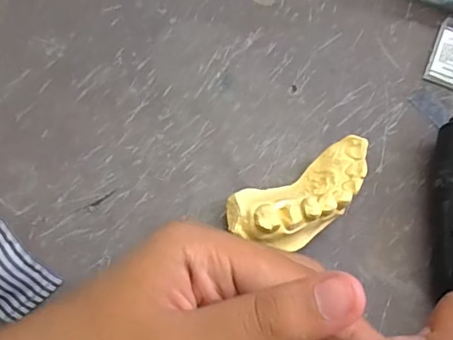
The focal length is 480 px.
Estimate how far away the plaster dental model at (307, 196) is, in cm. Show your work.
Edge pixels: (227, 229), (366, 158)
Physical size ≈ 7.2 cm
Size in the image = √((366 − 227)² + (229 − 158)²) = 156 px
Depth = focal length × physical size ÷ size in the image = 480 × 7.2 ÷ 156 = 22.2 cm
